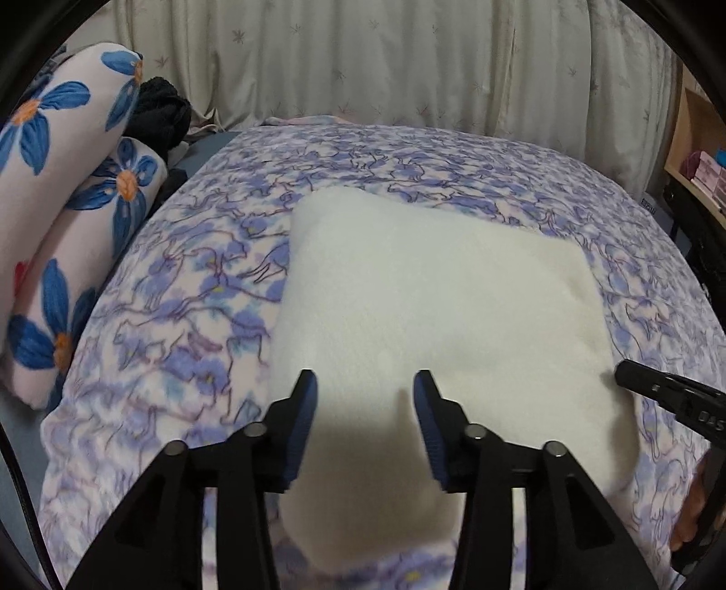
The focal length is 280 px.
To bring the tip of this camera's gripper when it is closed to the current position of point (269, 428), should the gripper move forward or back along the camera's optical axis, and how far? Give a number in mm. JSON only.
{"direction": "back", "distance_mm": 55}

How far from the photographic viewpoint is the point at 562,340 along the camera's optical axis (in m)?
0.173

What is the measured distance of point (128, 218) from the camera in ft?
1.210

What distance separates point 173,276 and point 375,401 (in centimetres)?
33.8

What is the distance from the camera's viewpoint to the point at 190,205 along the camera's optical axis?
1.389 ft

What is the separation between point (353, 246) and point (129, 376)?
0.286 m

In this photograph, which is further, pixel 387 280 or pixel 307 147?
pixel 307 147

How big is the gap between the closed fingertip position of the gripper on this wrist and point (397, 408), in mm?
25

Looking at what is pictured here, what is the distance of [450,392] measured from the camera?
15.0 cm

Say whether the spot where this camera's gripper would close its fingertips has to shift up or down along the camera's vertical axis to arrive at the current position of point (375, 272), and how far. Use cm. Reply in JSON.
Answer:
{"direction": "up", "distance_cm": 5.9}

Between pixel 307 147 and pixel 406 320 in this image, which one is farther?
pixel 307 147

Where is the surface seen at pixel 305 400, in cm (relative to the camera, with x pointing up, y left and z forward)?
(-3.2, 1.9, 9.3)

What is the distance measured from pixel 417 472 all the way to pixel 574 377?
134 mm

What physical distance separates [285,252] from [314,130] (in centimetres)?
56.1

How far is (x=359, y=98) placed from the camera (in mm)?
816

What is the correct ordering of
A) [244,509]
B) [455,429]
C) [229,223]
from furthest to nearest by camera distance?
[229,223], [455,429], [244,509]

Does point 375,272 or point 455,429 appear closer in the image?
point 455,429

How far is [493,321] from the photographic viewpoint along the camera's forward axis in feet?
0.592

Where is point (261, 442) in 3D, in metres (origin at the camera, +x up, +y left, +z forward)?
(-0.038, 0.028, 0.070)

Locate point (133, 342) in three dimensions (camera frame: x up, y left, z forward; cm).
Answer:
(-4.2, 27.9, 25.7)

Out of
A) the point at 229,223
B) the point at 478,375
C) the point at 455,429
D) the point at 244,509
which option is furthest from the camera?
the point at 229,223

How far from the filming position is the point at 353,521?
0.338 ft

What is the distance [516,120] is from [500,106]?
86 millimetres

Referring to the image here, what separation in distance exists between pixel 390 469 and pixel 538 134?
4.149ft

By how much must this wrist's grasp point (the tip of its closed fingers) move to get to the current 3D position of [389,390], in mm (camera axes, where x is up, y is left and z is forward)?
(-7, -15, 8)

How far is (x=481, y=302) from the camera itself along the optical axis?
0.189 metres

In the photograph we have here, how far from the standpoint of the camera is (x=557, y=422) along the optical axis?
137mm
